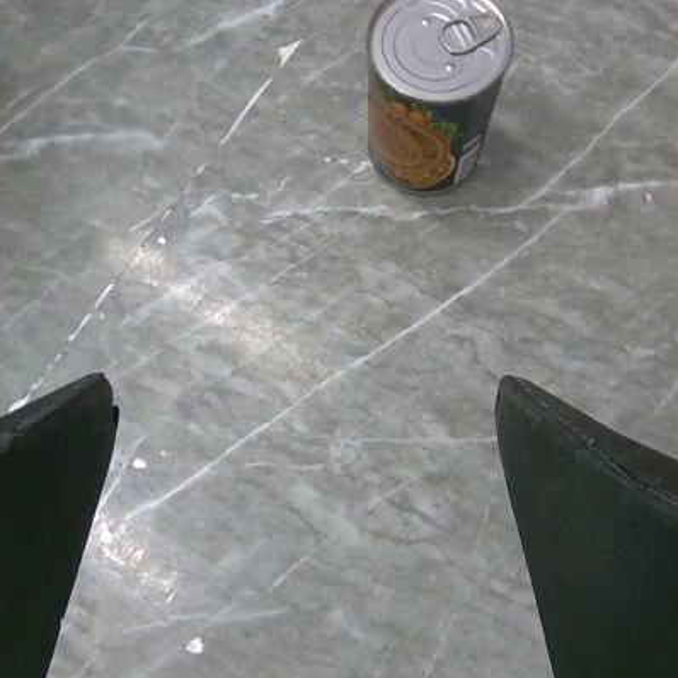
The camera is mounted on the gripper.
Sighting down the gripper, is the tin can within 0.045 meters of that line?
no
How far must I push the gripper forward so the fingertips line up with the tin can? In meters, please.
About 0.222 meters along the axis.
